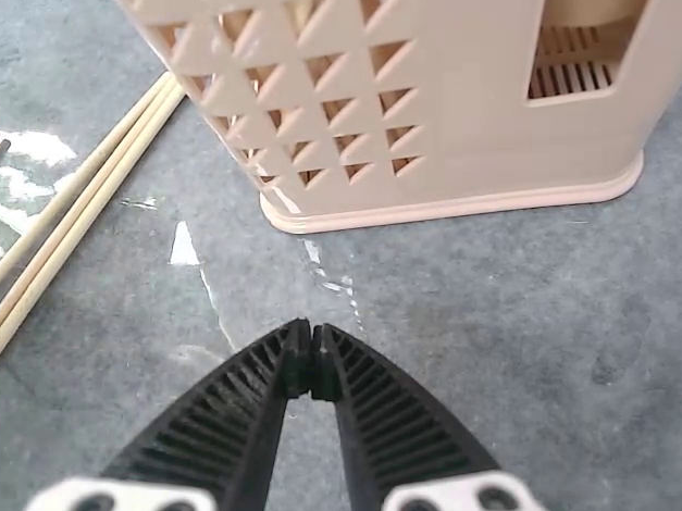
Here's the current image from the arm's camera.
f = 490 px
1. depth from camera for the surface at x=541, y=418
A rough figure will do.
~6 in.
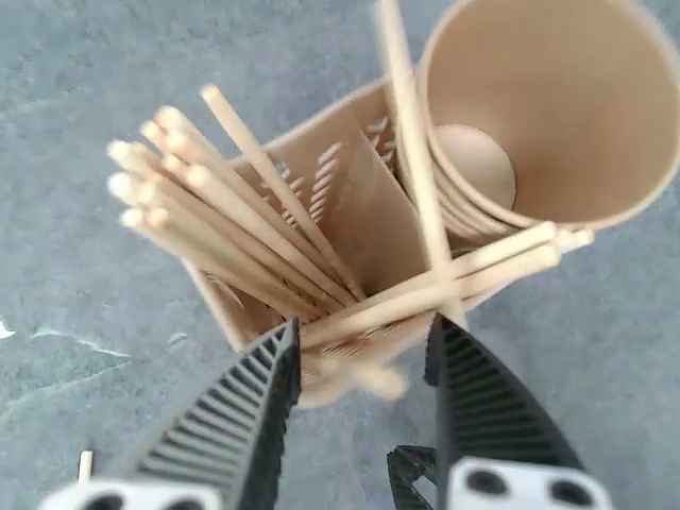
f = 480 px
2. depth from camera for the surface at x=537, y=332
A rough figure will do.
~12 in.
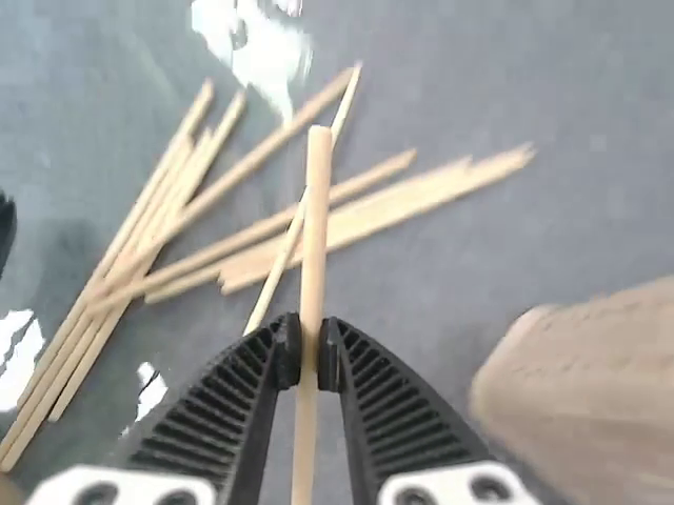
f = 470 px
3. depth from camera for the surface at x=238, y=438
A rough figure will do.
~3 in.
